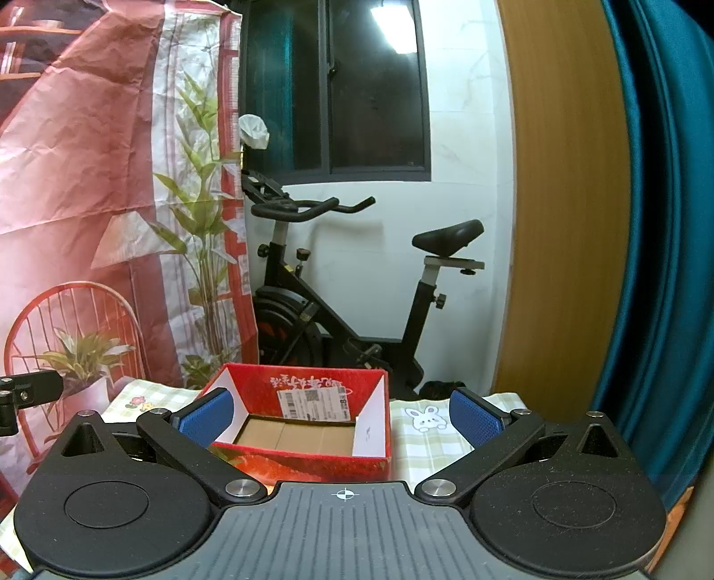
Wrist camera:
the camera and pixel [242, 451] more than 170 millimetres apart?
yes

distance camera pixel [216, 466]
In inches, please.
~2.5 inches

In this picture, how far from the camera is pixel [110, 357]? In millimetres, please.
~690 millimetres

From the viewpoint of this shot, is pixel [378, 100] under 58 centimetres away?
no

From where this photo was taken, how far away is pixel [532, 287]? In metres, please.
~0.678 metres

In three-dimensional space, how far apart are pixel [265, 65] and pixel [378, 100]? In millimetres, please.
~769 millimetres

